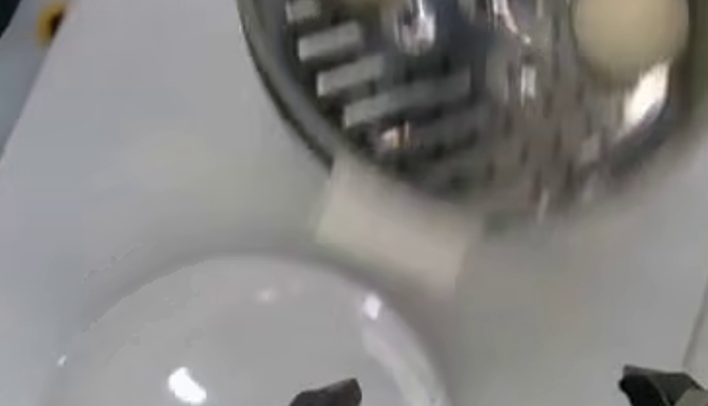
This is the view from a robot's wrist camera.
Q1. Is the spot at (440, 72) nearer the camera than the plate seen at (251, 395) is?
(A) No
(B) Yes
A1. B

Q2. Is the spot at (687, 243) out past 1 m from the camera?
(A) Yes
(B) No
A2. B

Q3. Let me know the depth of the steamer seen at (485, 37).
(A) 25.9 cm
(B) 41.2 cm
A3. B

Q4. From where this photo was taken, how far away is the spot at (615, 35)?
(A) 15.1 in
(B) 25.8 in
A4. A

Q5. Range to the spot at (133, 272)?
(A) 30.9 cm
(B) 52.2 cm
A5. B

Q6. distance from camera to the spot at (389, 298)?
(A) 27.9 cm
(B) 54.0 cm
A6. B

